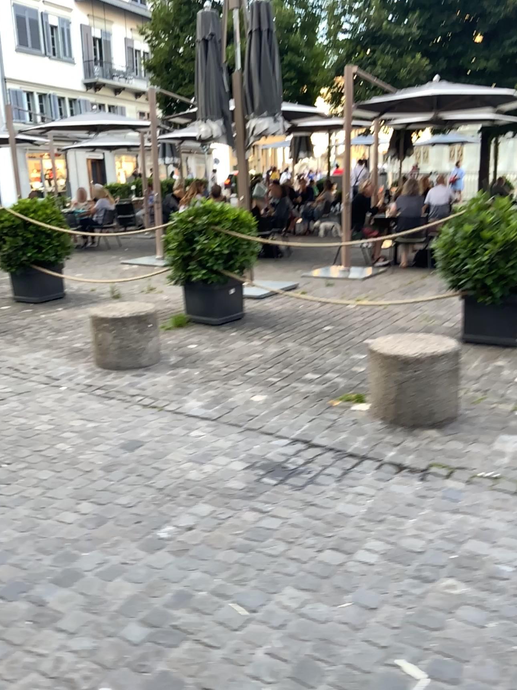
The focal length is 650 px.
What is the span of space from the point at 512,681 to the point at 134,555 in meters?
1.28

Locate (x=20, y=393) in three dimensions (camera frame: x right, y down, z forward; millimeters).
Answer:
(-1516, 307, 4136)

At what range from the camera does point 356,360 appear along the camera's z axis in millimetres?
4742

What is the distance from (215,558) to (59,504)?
80 cm

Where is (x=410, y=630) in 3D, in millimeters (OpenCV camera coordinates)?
(445, 836, 1896)

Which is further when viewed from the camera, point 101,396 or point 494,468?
point 101,396

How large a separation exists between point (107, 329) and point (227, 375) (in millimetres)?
949

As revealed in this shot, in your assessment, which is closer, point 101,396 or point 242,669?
point 242,669

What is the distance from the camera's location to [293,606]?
6.63 feet

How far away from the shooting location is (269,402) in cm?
393

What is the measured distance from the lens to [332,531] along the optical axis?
2.46 metres

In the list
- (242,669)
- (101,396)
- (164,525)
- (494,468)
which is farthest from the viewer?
(101,396)

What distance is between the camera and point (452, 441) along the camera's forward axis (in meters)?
3.28

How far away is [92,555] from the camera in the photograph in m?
2.33

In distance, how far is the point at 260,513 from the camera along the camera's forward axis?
261cm

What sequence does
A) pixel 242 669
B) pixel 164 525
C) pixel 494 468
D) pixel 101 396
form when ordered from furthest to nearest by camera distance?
1. pixel 101 396
2. pixel 494 468
3. pixel 164 525
4. pixel 242 669

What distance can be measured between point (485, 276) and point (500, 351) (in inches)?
22.5

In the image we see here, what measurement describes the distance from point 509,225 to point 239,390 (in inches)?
96.1

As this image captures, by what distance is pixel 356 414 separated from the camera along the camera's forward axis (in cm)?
369

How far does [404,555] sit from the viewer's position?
229 cm

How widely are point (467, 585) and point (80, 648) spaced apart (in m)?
1.22

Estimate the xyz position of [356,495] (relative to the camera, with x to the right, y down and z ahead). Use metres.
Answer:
(0.42, 0.64, 2.75)
